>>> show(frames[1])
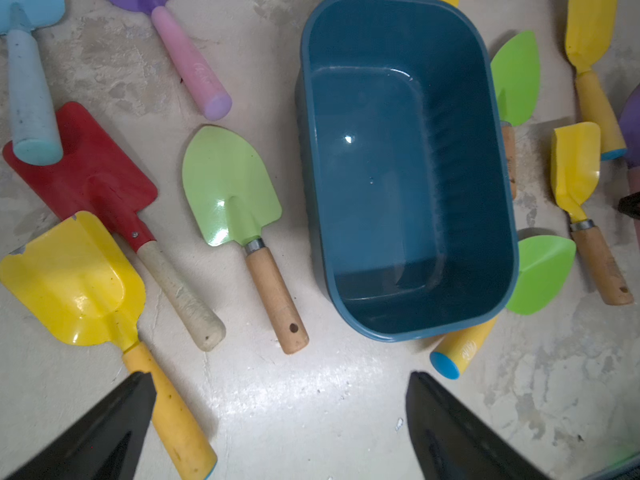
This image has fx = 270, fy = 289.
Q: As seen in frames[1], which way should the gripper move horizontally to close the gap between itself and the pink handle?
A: left
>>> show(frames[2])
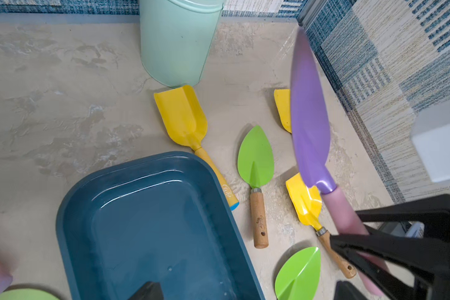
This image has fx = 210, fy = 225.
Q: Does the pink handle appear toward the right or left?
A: right
